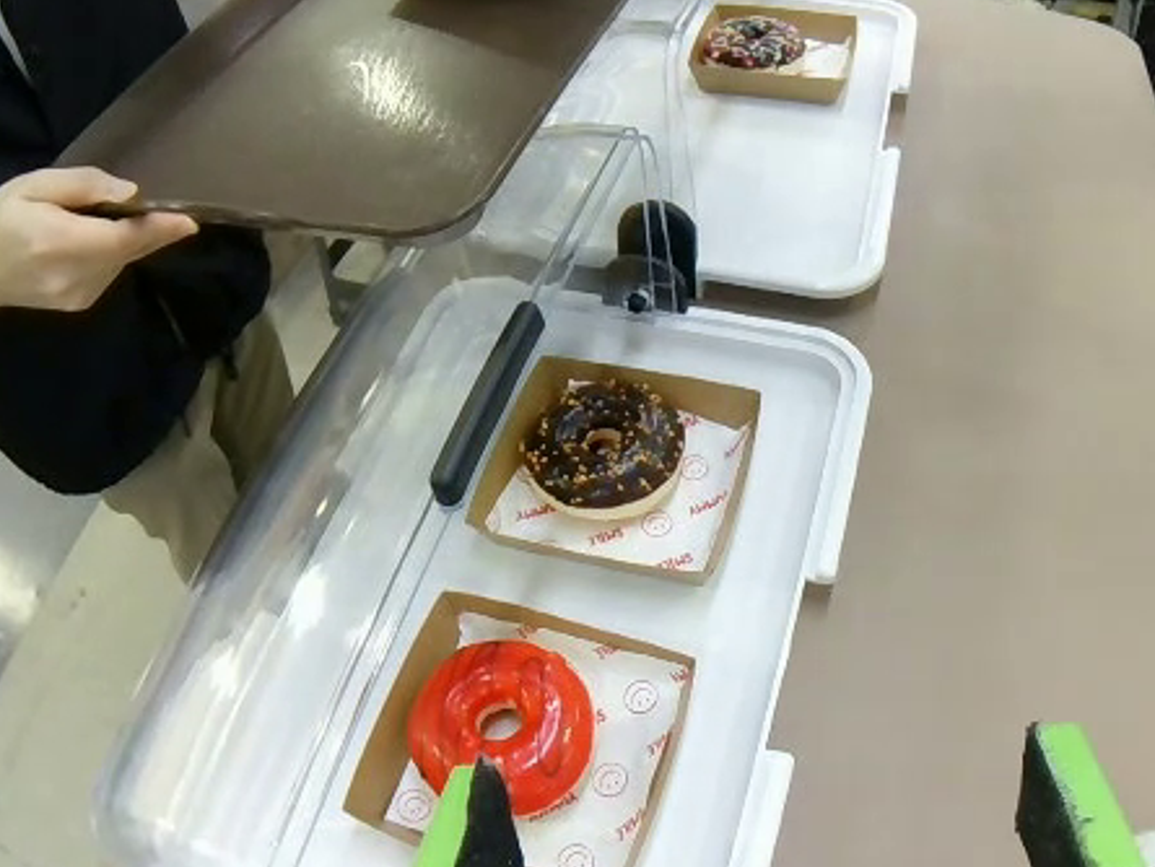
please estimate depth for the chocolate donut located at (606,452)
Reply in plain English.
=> Roughly 20.9 inches.
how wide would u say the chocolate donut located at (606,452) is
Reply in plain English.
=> It's about 3.6 inches across.
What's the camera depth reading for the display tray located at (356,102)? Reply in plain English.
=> Estimated at 18.2 inches.
